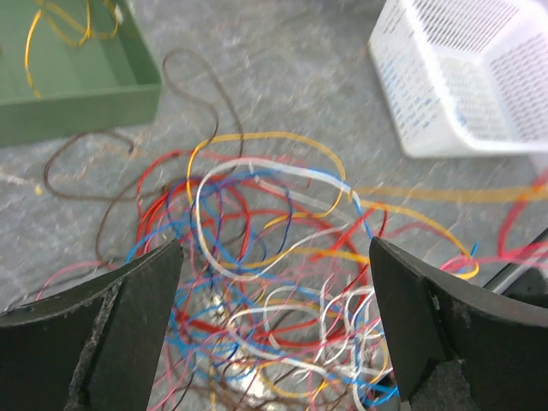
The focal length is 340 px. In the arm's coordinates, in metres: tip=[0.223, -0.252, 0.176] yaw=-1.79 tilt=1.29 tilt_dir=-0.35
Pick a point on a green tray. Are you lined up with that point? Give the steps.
Green tray: pixel (116, 90)
Spot straight below the gripper: (199, 293)
Error right in the image ≈ -0.088 m
Error up in the image ≈ 0.136 m
Image right, in the arm's axes = (cos(yaw), sin(yaw)) = (cos(-1.79), sin(-1.79)) = (-0.217, -0.976)
Image up, in the arm's axes = (-sin(yaw), cos(yaw)) = (0.976, -0.217)
Move = error right × image right + error up × image up = -0.088 × (-0.217, -0.976) + 0.136 × (0.976, -0.217) = (0.152, 0.056) m
New position = tip + move = (0.223, -0.252) + (0.152, 0.056) = (0.375, -0.196) m
Length of the move = √(0.152² + 0.056²) = 0.162 m
Lined up (within 0.02 m)? 0.162 ≥ 0.02, so no
